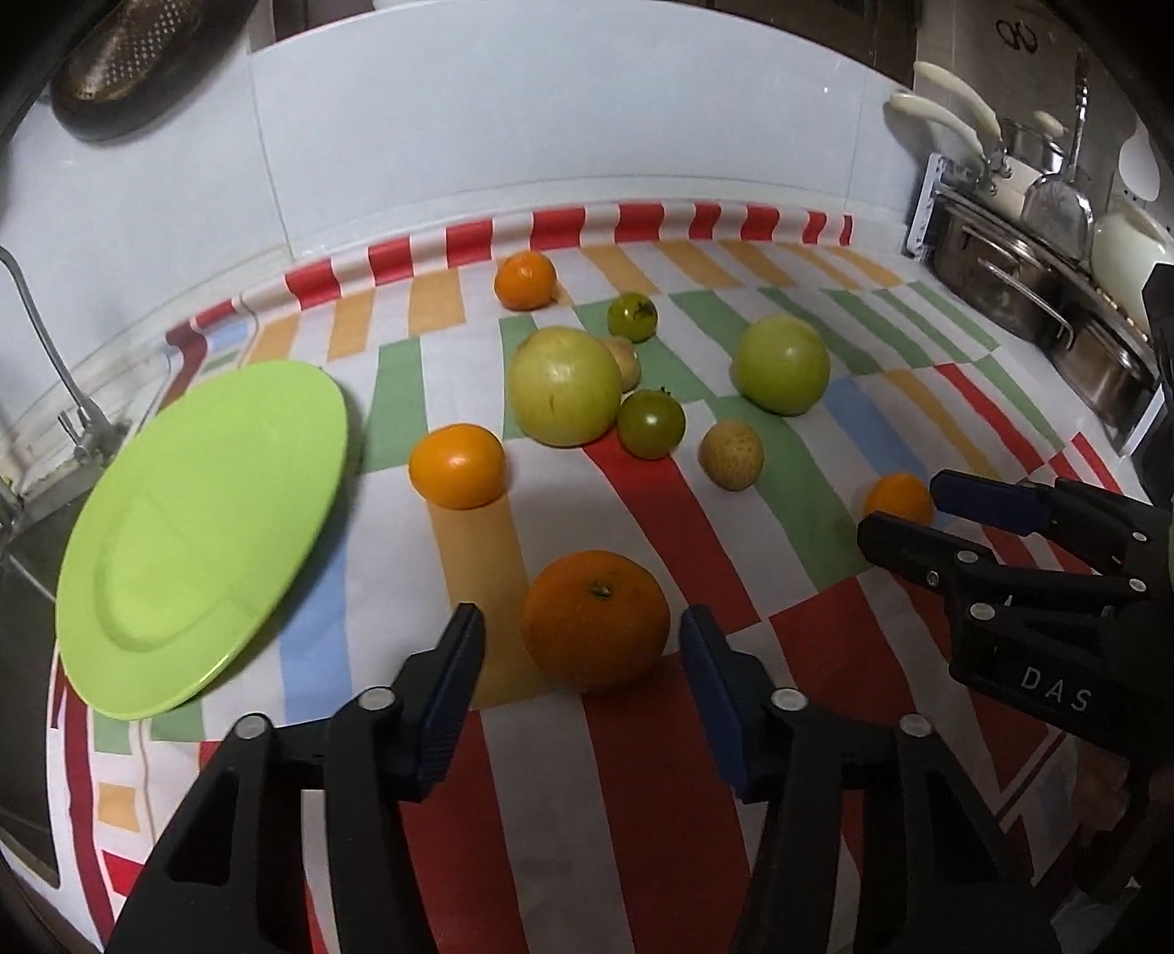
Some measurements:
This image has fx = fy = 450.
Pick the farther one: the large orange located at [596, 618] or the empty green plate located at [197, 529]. The empty green plate.
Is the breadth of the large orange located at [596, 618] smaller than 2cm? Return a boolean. False
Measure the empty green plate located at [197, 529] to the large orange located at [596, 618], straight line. Around 0.199m.
